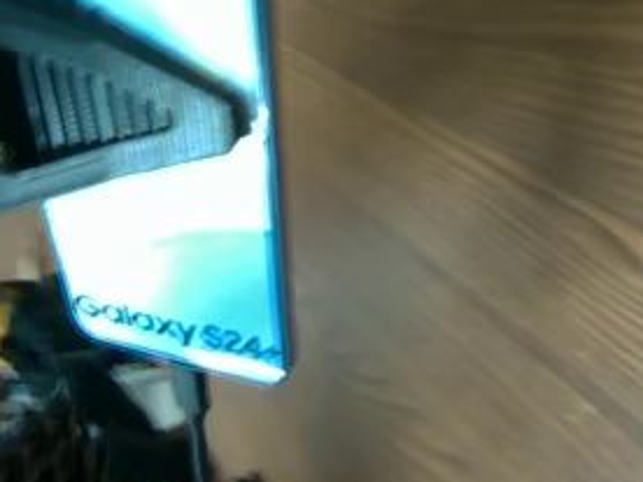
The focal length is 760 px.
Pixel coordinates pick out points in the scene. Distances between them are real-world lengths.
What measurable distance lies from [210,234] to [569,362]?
0.191 m

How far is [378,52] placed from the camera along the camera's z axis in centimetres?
42.9

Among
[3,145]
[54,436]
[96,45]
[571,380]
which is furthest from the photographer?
[571,380]

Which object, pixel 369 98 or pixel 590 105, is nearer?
pixel 590 105

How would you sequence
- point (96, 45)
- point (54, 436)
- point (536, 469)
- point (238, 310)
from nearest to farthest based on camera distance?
point (54, 436) → point (96, 45) → point (238, 310) → point (536, 469)

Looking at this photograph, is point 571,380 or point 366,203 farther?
point 366,203

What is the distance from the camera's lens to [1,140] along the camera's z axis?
19.2cm

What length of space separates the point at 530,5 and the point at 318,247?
0.808 feet

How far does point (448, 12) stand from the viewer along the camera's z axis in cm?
36.9

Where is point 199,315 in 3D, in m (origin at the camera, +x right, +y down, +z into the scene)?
(-0.034, 0.021, 0.223)

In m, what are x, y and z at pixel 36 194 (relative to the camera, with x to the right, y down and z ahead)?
(-0.070, -0.012, 0.196)

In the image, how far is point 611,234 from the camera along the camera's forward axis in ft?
0.972

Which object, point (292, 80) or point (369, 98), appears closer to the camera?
point (369, 98)

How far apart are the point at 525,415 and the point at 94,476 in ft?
0.963

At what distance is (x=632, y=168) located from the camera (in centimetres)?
28.3

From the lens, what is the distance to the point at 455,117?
375mm

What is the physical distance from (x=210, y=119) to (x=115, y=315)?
0.283ft

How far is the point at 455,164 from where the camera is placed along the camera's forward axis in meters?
0.380

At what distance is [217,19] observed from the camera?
165 millimetres

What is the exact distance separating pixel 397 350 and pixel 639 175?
20.5 cm

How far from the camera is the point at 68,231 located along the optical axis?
0.225 m

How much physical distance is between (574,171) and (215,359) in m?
0.171

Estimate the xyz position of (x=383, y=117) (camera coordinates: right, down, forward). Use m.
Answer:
(0.036, -0.072, 0.432)
